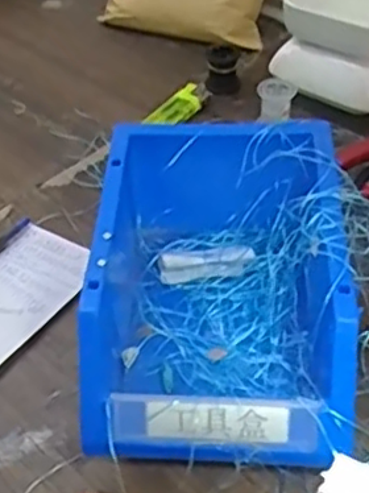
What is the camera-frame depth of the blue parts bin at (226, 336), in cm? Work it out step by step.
Edge pixels: (217, 124), (217, 461)
Physical span across the view ≈ 17.6 cm
Span in pixels = 461 − 124 = 337 px
Focal length ≈ 750 px
Depth = focal length × physical span ÷ span in pixels = 750 × 17.6 ÷ 337 = 39.2 cm
